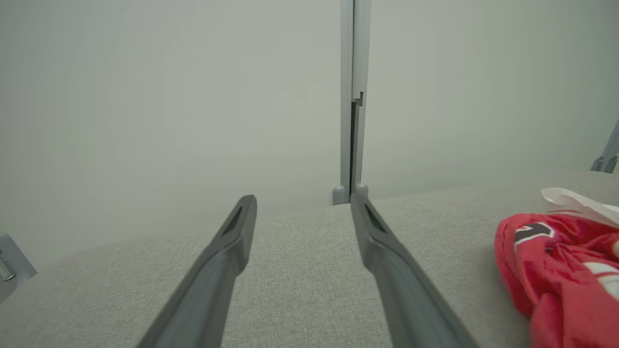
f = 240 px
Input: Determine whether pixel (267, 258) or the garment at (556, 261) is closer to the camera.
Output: For pixel (267, 258) versus the garment at (556, 261), closer to the camera is the garment at (556, 261).
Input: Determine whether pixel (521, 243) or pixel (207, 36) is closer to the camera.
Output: For pixel (521, 243) versus pixel (207, 36), closer to the camera is pixel (521, 243).
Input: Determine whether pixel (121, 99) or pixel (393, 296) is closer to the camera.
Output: For pixel (121, 99) versus pixel (393, 296), closer to the camera is pixel (393, 296).
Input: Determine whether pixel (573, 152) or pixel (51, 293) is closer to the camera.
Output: For pixel (573, 152) versus pixel (51, 293), closer to the camera is pixel (51, 293).
